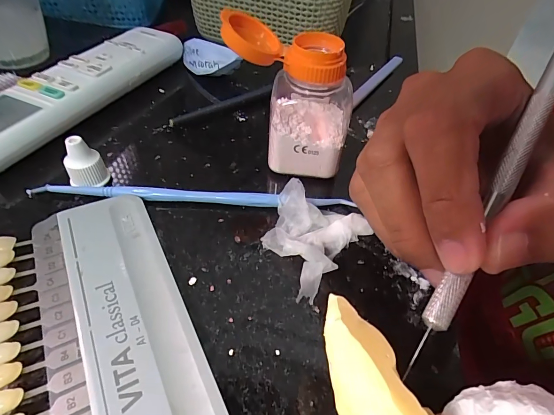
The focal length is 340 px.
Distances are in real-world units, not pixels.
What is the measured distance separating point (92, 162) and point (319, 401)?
0.15 meters

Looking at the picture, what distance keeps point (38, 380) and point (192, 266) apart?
66mm

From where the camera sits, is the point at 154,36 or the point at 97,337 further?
the point at 154,36

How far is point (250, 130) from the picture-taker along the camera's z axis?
0.757 feet

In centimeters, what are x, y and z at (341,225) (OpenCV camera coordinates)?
(3.2, 0.9, 17.3)

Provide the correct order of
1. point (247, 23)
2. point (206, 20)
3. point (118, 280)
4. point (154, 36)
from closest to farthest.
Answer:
1. point (118, 280)
2. point (247, 23)
3. point (154, 36)
4. point (206, 20)

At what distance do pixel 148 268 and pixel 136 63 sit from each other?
0.17m

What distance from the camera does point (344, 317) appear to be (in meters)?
0.10

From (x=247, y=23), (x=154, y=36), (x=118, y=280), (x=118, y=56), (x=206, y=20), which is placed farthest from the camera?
(x=206, y=20)

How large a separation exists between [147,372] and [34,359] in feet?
0.14

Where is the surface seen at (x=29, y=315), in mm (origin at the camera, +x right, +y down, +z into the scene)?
(-94, 41, 131)

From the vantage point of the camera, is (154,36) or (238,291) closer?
(238,291)

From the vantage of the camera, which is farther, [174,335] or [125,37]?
[125,37]

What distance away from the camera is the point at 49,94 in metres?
0.21

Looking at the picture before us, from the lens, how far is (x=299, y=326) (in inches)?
5.47

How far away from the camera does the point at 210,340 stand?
0.436ft

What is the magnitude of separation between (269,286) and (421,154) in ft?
0.28

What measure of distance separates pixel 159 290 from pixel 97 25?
35.6 centimetres

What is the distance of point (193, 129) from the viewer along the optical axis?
0.744 ft

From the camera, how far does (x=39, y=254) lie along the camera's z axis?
15.0 centimetres

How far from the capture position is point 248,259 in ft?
0.52

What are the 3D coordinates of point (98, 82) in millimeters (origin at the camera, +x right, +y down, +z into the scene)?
(-117, -82, 225)

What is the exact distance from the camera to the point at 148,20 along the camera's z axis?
1.256 ft
